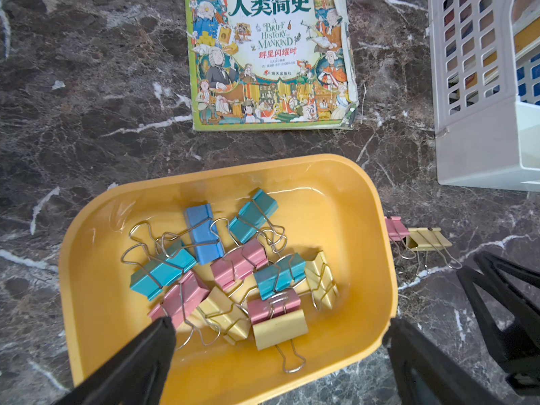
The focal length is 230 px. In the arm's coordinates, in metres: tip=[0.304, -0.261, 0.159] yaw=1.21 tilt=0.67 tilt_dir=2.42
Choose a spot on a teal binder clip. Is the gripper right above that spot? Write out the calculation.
Teal binder clip: at (277, 276)
Where the gripper would land: (244, 277)
Gap right in the image ≈ 0.031 m
Gap up in the image ≈ 0.002 m
Image right, in the arm's axes = (cos(yaw), sin(yaw)) = (cos(1.21), sin(1.21)) = (0.353, 0.936)
Image up, in the arm's axes = (-sin(yaw), cos(yaw)) = (-0.936, 0.353)
Move = gap right × image right + gap up × image up = 0.031 × (0.353, 0.936) + 0.002 × (-0.936, 0.353) = (0.009, 0.030) m
Target = tip + move = (0.304, -0.261) + (0.009, 0.030) = (0.313, -0.231) m
Length of the move = √(0.009² + 0.030²) = 0.031 m
Lined up (within 0.02 m)? 0.031 ≥ 0.02, so no
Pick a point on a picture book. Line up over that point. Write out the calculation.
Picture book: at (272, 75)
Where the gripper would land: (244, 277)
Gap right in the image ≈ 0.027 m
Gap up in the image ≈ 0.205 m
Image right, in the arm's axes = (cos(yaw), sin(yaw)) = (cos(1.21), sin(1.21)) = (0.353, 0.936)
Image up, in the arm's axes = (-sin(yaw), cos(yaw)) = (-0.936, 0.353)
Move = gap right × image right + gap up × image up = 0.027 × (0.353, 0.936) + 0.205 × (-0.936, 0.353) = (-0.182, 0.098) m
Target = tip + move = (0.304, -0.261) + (-0.182, 0.098) = (0.122, -0.163) m
Length of the move = √((-0.182)² + 0.098²) = 0.207 m
Lined up before the move (within 0.02 m)? 0.207 ≥ 0.02, so no
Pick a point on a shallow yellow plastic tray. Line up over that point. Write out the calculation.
Shallow yellow plastic tray: at (331, 217)
Where the gripper would land: (244, 277)
Gap right in the image ≈ 0.098 m
Gap up in the image ≈ 0.058 m
Image right, in the arm's axes = (cos(yaw), sin(yaw)) = (cos(1.21), sin(1.21)) = (0.353, 0.936)
Image up, in the arm's axes = (-sin(yaw), cos(yaw)) = (-0.936, 0.353)
Move = gap right × image right + gap up × image up = 0.098 × (0.353, 0.936) + 0.058 × (-0.936, 0.353) = (-0.020, 0.112) m
Target = tip + move = (0.304, -0.261) + (-0.020, 0.112) = (0.284, -0.149) m
Length of the move = √((-0.020)² + 0.112²) = 0.114 m
Lined up before the move (within 0.02 m)? 0.114 ≥ 0.02, so no
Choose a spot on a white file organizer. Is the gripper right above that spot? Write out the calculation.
White file organizer: at (509, 144)
Where the gripper would land: (244, 277)
Gap right in the image ≈ 0.251 m
Gap up in the image ≈ 0.122 m
Image right, in the arm's axes = (cos(yaw), sin(yaw)) = (cos(1.21), sin(1.21)) = (0.353, 0.936)
Image up, in the arm's axes = (-sin(yaw), cos(yaw)) = (-0.936, 0.353)
Move = gap right × image right + gap up × image up = 0.251 × (0.353, 0.936) + 0.122 × (-0.936, 0.353) = (-0.026, 0.278) m
Target = tip + move = (0.304, -0.261) + (-0.026, 0.278) = (0.278, 0.017) m
Length of the move = √((-0.026)² + 0.278²) = 0.279 m
Lined up (within 0.02 m)? 0.279 ≥ 0.02, so no
